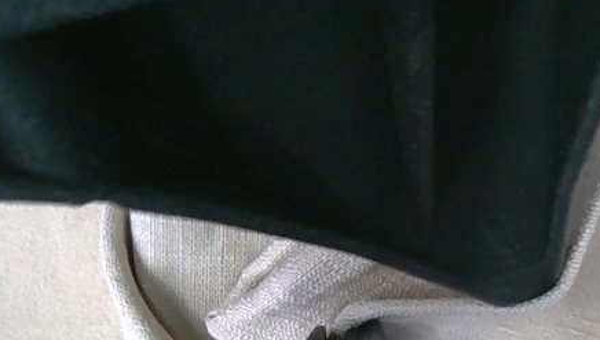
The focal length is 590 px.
For the spot at 247,30 versus the spot at 48,278, the deeper object is the spot at 48,278.
For the spot at 347,0 versus the spot at 379,231, the deeper object is the spot at 379,231.
Taking depth into account, the spot at 379,231 and the spot at 347,0 are 36 mm apart.
The z-distance from the camera to the spot at 212,215 is 77 mm.
The spot at 328,209 has a depth from the camera of 86 mm.
